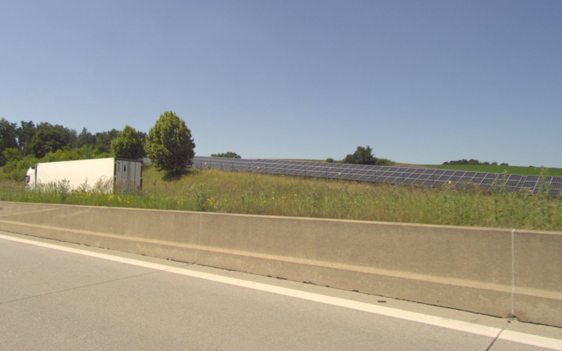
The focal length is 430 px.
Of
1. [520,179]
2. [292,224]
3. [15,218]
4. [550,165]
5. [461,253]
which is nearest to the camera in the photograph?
[461,253]

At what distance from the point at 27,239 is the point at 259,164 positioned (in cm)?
5499

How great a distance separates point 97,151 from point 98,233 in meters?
59.6

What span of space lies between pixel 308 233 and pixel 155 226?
3629mm

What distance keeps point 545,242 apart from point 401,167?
169 ft

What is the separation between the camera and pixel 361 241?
5995 mm

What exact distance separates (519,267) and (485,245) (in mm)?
394

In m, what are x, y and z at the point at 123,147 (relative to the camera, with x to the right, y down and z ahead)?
(-22.34, -3.94, 59.17)

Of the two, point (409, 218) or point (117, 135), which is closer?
point (409, 218)

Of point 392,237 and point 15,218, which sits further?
point 15,218

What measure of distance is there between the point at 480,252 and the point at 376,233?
124cm

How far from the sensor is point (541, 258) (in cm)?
485

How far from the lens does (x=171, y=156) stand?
5048cm

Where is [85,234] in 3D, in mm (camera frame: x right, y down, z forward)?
(-4727, 1374, 9992)

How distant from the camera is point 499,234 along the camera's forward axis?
201 inches

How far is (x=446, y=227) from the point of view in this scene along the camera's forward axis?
5431mm

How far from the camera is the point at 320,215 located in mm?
6960

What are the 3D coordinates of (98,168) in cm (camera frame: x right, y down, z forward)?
(-1455, -54, 3322)

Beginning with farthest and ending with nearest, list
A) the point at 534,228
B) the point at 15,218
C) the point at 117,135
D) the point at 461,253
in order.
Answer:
the point at 117,135 → the point at 15,218 → the point at 461,253 → the point at 534,228

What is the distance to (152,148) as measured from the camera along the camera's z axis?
51.2 m

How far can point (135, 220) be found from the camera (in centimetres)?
904

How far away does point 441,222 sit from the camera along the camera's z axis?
18.3 feet
